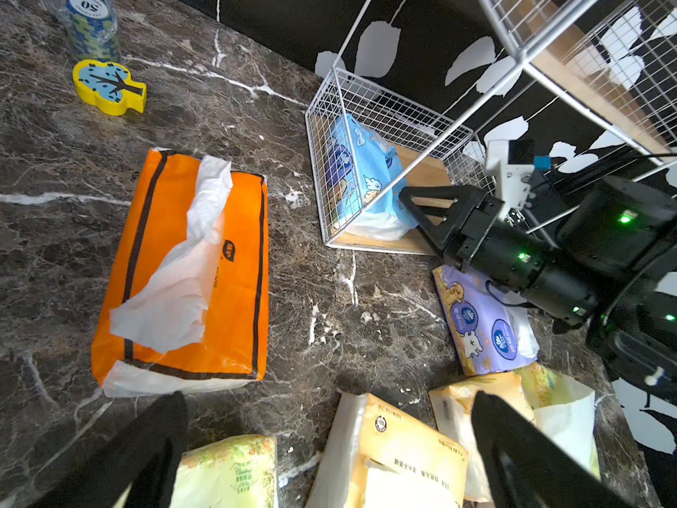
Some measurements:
**depth of the spot at pixel (x=579, y=362)
In cm, please. Return JSON.**
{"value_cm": 56}

**Which is closest to the camera between the spot at pixel (x=339, y=369) and the spot at pixel (x=261, y=396)? Return JSON.**
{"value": "spot at pixel (x=261, y=396)"}

**Find the depth of the spot at pixel (x=656, y=471). In cm, please. Return JSON.**
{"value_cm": 59}

**Quick check: how far is the spot at pixel (x=656, y=471) from the spot at pixel (x=449, y=288)? In cm, please. Return JSON.**
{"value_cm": 64}

